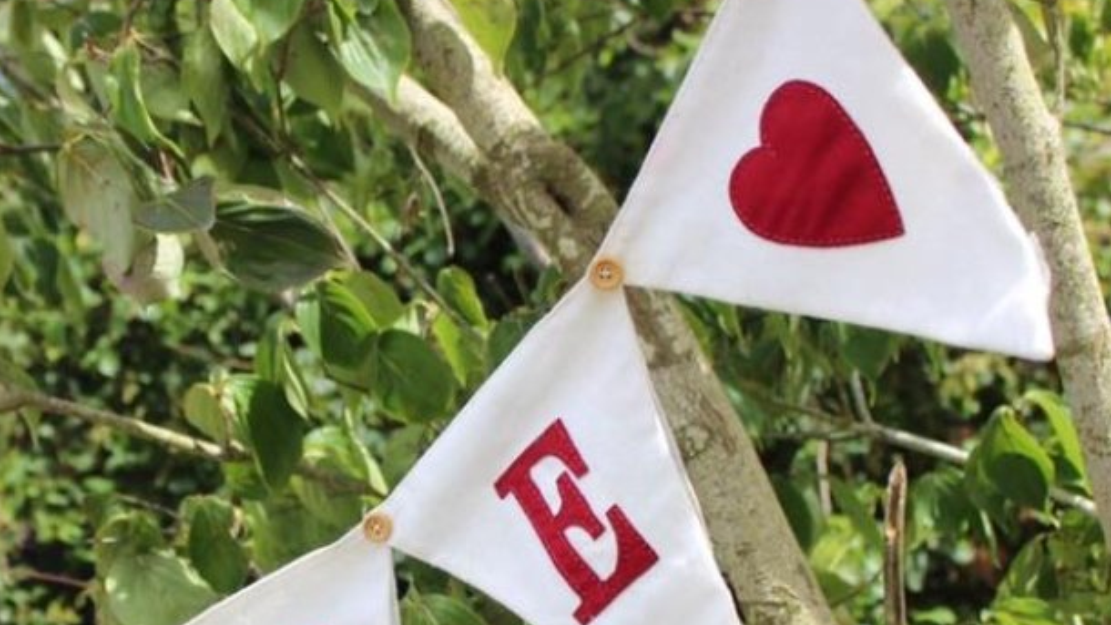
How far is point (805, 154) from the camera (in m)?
1.212
